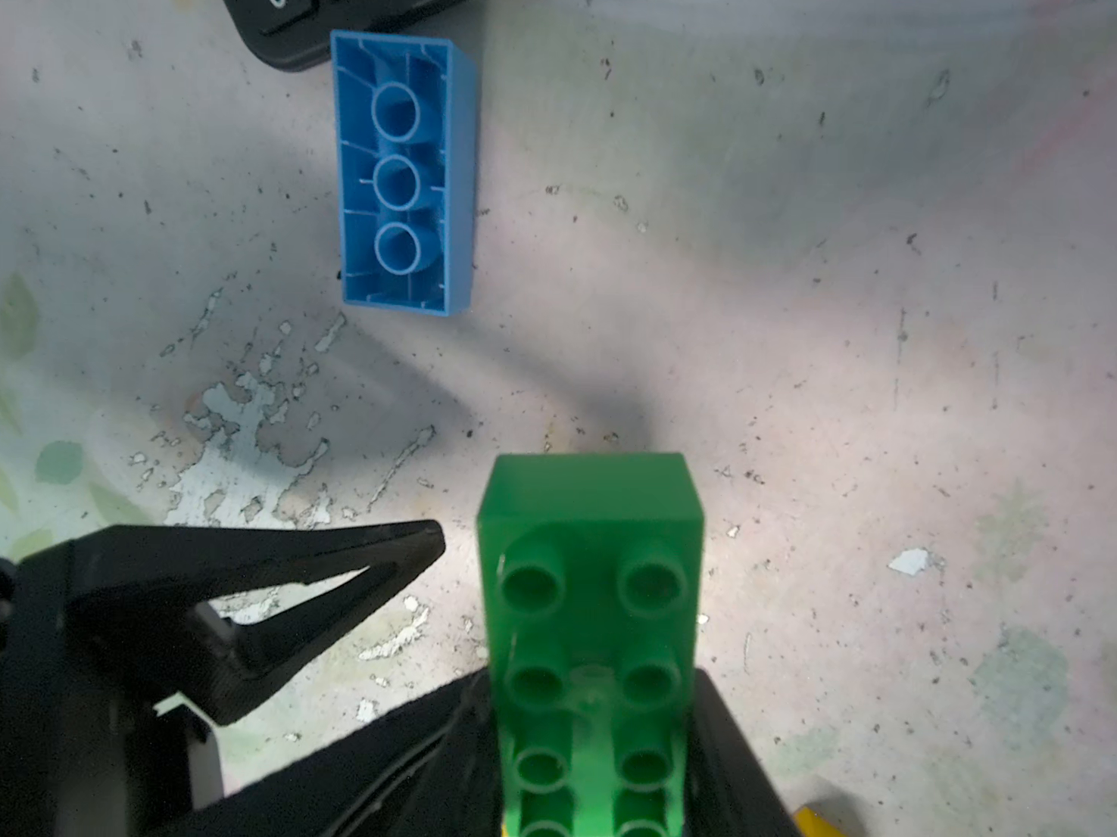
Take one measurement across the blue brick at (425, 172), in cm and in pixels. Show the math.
Physical span: about 3.7 cm
Opposite edges: (339, 172), (475, 172)
Span in pixels = 475 - 339 = 136 px
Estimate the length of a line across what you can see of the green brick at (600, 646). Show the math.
Physical span: about 3.1 cm
Opposite edges: (489, 646), (693, 646)
Span in pixels = 693 - 489 = 204 px
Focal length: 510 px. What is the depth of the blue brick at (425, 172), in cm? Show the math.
Depth = focal length * physical span / span in pixels = 510 * 3.7 / 136 = 13.9 cm
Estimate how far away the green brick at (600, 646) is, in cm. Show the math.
Depth = focal length * physical span / span in pixels = 510 * 3.1 / 204 = 7.8 cm
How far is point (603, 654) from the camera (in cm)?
7.7
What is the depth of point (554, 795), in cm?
8.4
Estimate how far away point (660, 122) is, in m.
0.15
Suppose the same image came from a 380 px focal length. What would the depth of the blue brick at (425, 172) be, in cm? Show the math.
Depth = focal length * physical span / span in pixels = 380 * 3.7 / 136 = 10.3 cm
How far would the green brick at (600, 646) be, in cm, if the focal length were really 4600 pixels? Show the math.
Depth = focal length * physical span / span in pixels = 4600 * 3.1 / 204 = 69.9 cm
